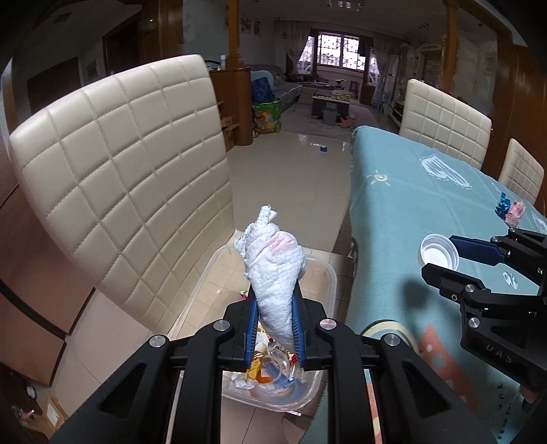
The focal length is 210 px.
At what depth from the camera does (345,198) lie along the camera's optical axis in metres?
1.515

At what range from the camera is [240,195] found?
151.8cm

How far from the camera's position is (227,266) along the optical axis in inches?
16.45

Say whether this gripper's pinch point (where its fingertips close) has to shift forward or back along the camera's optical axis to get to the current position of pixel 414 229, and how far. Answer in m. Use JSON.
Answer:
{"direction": "forward", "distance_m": 0.094}

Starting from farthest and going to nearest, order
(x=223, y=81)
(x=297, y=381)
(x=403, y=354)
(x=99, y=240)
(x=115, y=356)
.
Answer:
(x=223, y=81)
(x=115, y=356)
(x=297, y=381)
(x=99, y=240)
(x=403, y=354)

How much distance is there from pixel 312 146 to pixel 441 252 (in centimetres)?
224.4

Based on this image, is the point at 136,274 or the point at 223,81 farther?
the point at 223,81

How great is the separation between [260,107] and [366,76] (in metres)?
3.982

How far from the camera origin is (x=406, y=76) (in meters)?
2.948

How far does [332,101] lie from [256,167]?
1893mm

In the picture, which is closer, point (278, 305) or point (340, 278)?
point (278, 305)

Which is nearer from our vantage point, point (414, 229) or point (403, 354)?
point (403, 354)

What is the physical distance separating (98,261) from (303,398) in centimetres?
33.0

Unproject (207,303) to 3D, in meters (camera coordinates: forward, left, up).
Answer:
(0.476, 0.162, -0.173)

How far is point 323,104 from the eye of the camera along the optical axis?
270.5 centimetres

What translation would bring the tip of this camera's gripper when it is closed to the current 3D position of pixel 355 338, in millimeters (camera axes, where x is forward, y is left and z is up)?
(-63, -31, -5)

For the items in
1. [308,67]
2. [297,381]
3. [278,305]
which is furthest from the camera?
[308,67]

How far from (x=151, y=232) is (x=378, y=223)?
35.0cm

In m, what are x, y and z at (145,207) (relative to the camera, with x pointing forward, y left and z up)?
(0.294, 0.209, 0.041)

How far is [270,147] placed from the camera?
2.107m

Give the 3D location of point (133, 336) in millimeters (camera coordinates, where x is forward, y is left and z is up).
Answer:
(771, 693, -518)

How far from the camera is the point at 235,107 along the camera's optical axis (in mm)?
1827

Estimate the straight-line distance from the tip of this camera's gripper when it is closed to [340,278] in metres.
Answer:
0.430

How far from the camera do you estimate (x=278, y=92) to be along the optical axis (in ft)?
9.535

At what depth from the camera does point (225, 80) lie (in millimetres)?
1625

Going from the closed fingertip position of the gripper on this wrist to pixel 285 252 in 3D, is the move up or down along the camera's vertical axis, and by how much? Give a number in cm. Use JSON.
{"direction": "up", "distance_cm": 2.4}

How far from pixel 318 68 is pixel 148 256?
19.945ft
